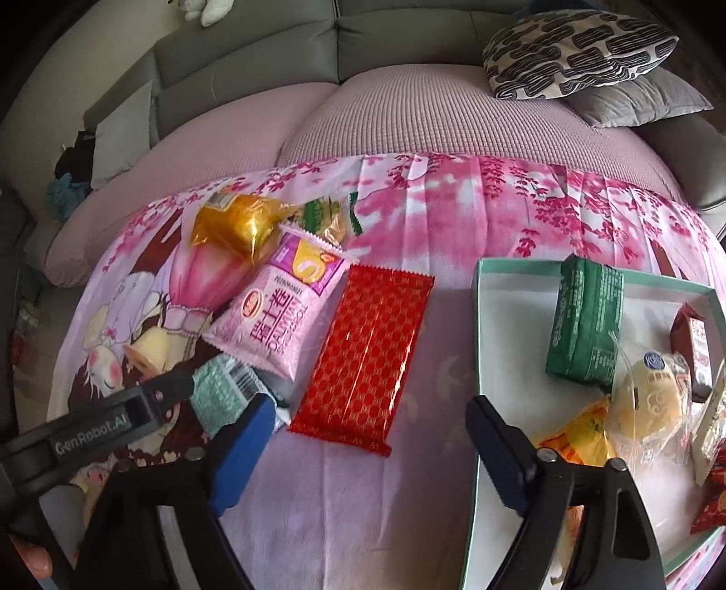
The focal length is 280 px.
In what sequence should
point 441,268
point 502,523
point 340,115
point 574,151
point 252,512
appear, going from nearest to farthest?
point 502,523 → point 252,512 → point 441,268 → point 574,151 → point 340,115

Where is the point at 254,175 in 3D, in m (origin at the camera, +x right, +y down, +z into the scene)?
(-0.148, -0.188, 0.308)

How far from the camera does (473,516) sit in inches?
3.77

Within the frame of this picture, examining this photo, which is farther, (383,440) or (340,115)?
(340,115)

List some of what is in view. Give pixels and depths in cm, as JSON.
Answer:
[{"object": "blanket", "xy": [363, 522], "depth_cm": 12.6}, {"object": "red pack", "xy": [368, 359], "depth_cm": 16.0}]

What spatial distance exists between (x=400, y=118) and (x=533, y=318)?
1.070 feet

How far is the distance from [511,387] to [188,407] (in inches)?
8.89

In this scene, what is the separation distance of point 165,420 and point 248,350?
11.2 cm

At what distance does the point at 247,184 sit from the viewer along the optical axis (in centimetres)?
29.6

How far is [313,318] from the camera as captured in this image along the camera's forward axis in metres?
0.178

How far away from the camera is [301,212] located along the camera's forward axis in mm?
224

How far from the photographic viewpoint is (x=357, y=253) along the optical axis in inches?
8.38

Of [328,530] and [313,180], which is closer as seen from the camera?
[328,530]

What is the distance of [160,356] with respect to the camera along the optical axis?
0.185 m

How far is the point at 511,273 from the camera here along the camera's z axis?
16.1 cm

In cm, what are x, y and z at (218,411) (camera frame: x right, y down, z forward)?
(-9.0, 5.5, 14.5)

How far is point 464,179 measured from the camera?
0.772ft

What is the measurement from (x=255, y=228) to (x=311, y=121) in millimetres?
320
